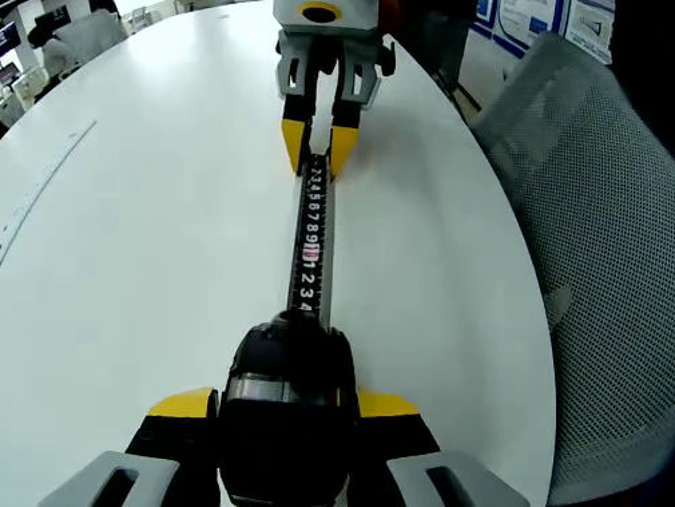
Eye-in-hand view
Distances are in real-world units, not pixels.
spatial distance the point at (537, 189) to the point at (471, 169): 8.3cm
measured depth of the point at (362, 174): 24.8cm
farther item, the point at (509, 375) vs the point at (471, 169): the point at (471, 169)
